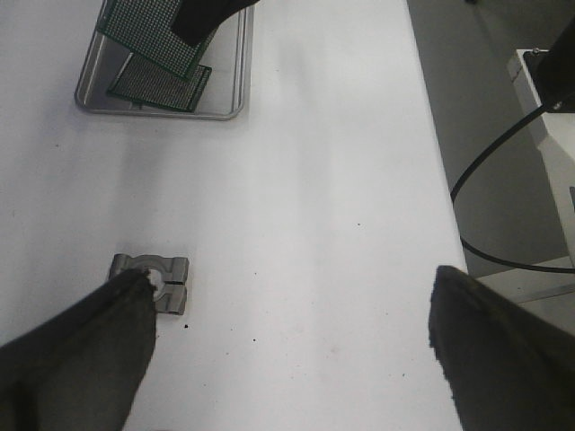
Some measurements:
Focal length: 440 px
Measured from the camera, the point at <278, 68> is 17.2 in away.
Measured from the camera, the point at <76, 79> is 16.1 in away.
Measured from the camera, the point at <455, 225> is 14.4 in away.
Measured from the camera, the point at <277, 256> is 13.3 in away.
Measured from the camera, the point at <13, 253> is 12.7 in away.
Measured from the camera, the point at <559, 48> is 16.5 in away.
